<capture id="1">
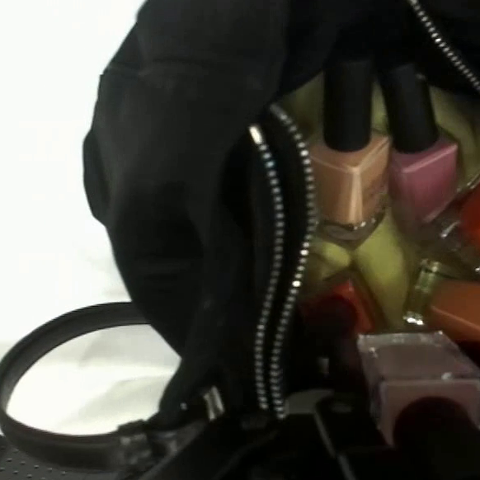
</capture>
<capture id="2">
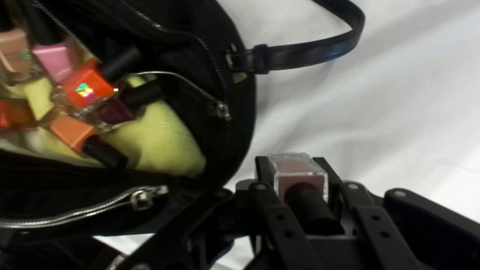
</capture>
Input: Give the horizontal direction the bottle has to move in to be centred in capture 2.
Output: right
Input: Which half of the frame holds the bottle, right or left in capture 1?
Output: right
